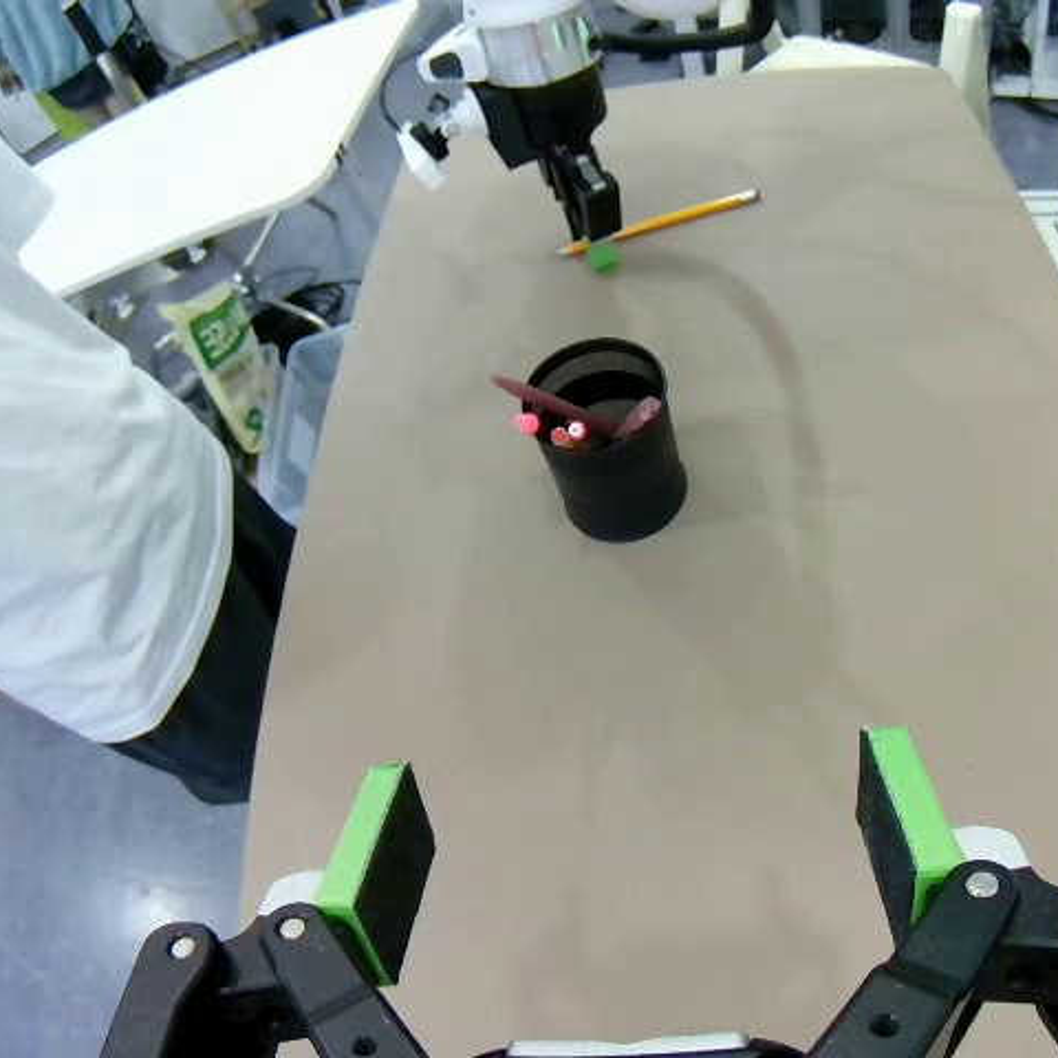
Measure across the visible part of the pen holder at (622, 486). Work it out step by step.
Physical size ≈ 12.6 cm
Edges: (587, 340), (630, 541)
Size in pixels = sqrt((630 - 587)^2 + (541 - 340)^2) = 206 px
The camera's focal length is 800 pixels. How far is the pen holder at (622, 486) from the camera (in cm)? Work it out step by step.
Distance = focal length * physical size / size in pixels = 800 * 12.6 / 206 = 48.9 cm
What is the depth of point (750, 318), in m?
0.581
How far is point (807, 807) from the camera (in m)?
0.407
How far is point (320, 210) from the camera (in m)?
2.376
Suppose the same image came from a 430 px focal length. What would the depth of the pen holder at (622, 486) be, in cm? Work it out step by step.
Distance = focal length * physical size / size in pixels = 430 * 12.6 / 206 = 26.3 cm
